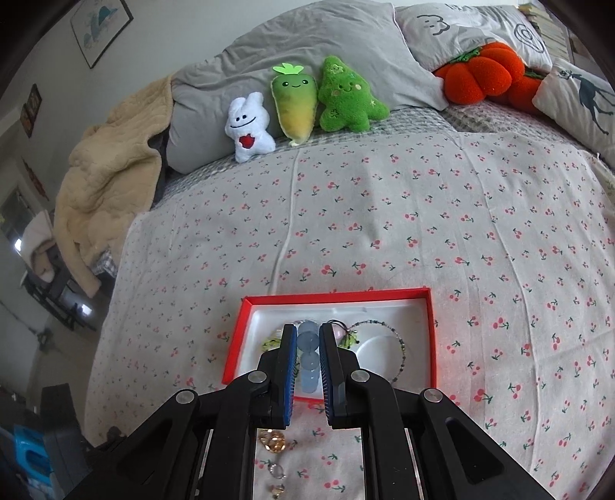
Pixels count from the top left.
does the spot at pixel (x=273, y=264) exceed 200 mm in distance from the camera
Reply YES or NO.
YES

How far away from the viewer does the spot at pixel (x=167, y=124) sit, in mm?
601 mm

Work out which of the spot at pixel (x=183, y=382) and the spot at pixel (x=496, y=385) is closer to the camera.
the spot at pixel (x=496, y=385)

